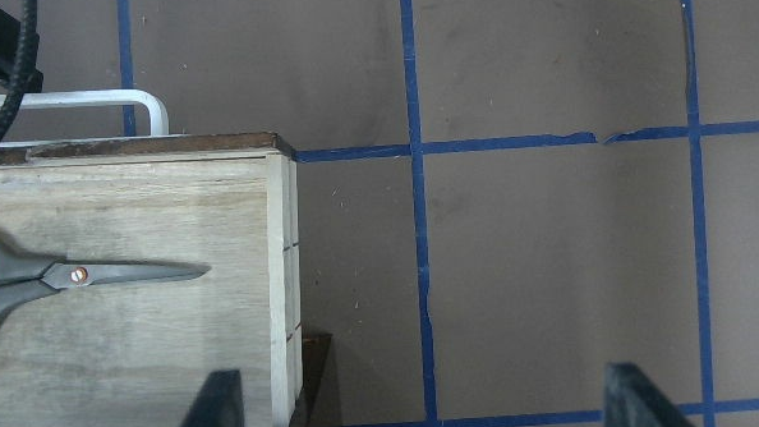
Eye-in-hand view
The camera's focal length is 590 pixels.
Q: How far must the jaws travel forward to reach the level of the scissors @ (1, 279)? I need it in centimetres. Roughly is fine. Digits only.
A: 22
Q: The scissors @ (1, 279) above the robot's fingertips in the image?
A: yes
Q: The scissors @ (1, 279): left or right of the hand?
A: left
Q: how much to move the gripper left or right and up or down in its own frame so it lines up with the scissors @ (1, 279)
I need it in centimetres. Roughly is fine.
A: left by 26 and down by 4
